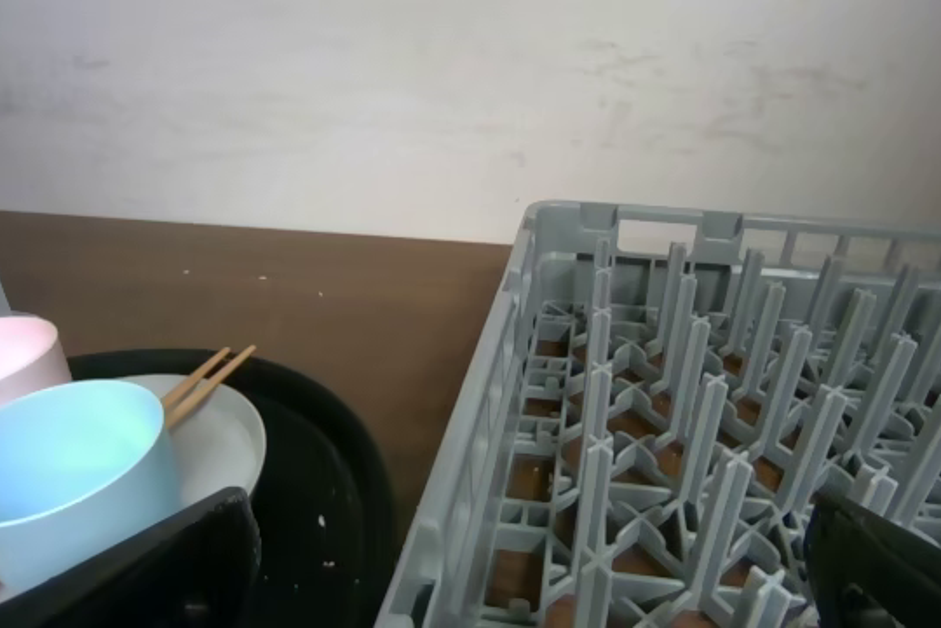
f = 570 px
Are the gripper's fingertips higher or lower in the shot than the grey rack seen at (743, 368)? lower
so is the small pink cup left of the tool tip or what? yep
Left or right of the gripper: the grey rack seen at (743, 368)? right
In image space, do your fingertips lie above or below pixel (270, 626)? above
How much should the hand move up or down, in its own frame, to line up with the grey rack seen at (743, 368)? 124 mm down
